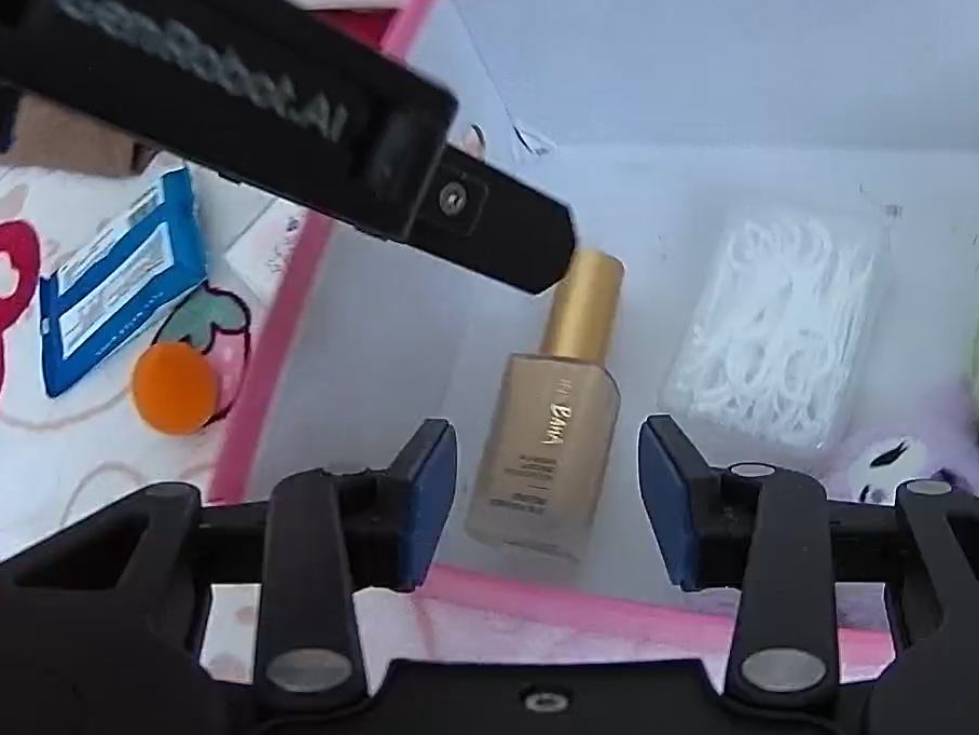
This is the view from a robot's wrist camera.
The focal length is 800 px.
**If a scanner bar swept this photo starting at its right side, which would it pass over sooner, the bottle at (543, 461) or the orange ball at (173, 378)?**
The bottle

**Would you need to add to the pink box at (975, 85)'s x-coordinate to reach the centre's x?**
No

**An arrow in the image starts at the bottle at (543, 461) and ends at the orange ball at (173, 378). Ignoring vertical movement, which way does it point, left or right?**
Left

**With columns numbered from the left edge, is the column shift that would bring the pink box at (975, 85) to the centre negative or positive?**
Negative

